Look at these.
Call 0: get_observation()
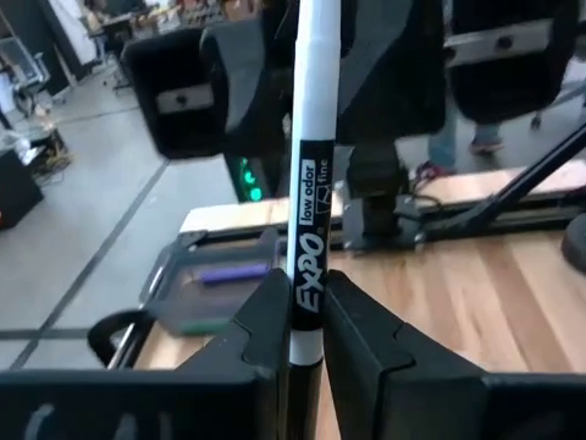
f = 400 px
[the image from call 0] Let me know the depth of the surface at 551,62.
Maybe 0.16 meters.
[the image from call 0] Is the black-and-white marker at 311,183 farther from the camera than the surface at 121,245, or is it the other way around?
The surface at 121,245 is farther.
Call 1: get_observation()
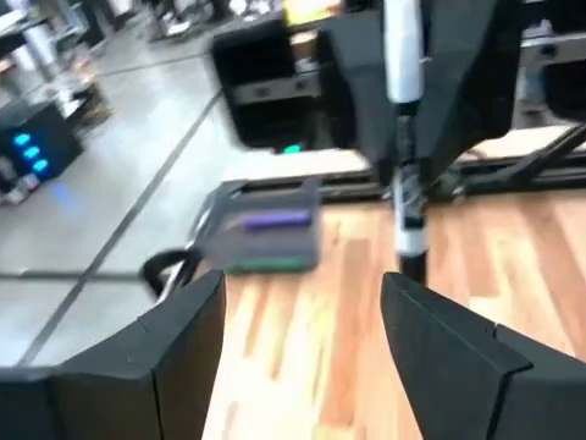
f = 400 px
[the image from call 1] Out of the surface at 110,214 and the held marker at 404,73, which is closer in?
That would be the held marker at 404,73.
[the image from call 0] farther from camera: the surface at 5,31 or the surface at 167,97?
The surface at 5,31, by depth.
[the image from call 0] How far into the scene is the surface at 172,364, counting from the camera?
Close to 0.54 meters.
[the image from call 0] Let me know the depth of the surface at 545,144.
Somewhere near 2.33 meters.
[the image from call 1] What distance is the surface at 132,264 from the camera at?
I'd say 2.13 meters.
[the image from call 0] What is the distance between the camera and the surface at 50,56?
The camera is 4.96 meters from the surface at 50,56.
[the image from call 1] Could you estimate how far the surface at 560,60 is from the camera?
It's roughly 0.16 meters from the lens.
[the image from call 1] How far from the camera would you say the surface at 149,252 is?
Its depth is about 2.17 meters.
